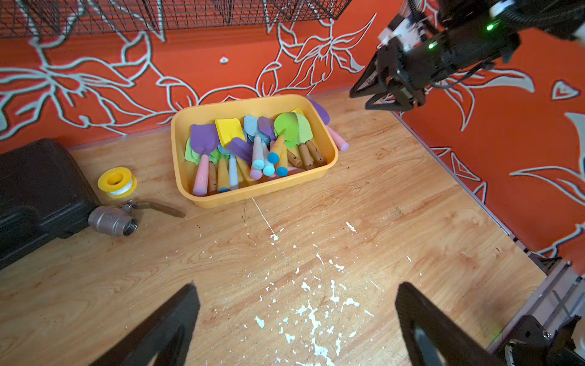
Operator: How far away from the viewer does the spot at (519, 96) sit (inches)?
Robot: 19.7 inches.
Operator: In terms of depth, which comes first from the camera: the spot at (330, 163) or the spot at (161, 345)?
Robot: The spot at (161, 345).
Operator: Depth reading at the spot at (438, 270) (inches)?
Robot: 17.7 inches.
Operator: Guess how far the spot at (140, 235) is from the lens. Report lengths in inches.
Robot: 15.6 inches.
Operator: Say the depth of the spot at (281, 333). Report lengths in inches.
Robot: 13.8 inches.
Operator: Could you estimate how far the spot at (53, 57) is from the camera (inches)?
Robot: 14.6 inches.
Operator: Straight-line distance, the spot at (161, 345) to the spot at (438, 270) (inches)?
Robot: 21.2 inches.
